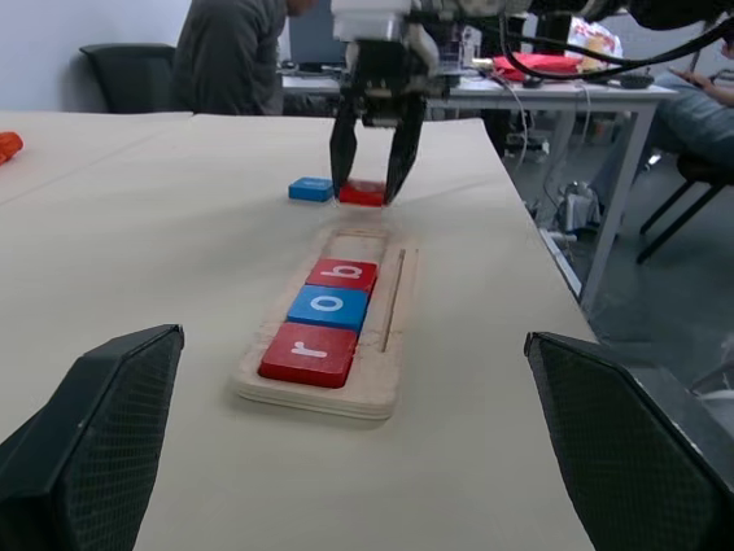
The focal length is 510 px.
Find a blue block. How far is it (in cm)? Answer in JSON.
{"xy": [335, 307], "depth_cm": 21.4}
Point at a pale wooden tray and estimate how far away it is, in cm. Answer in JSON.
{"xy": [366, 396], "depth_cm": 16.9}
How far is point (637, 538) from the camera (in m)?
0.068
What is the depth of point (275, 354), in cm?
18.3
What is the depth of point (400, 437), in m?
0.161
